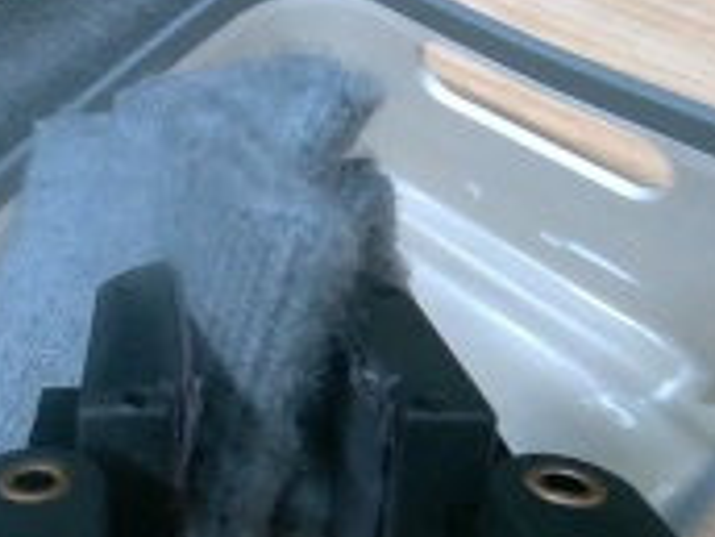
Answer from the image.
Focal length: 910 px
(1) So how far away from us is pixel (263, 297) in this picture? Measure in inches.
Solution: 3.7 in
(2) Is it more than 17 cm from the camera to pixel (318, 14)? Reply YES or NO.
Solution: YES
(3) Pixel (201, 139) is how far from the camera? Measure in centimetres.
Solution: 11.4 cm
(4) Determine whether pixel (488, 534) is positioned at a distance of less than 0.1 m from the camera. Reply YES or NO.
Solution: YES
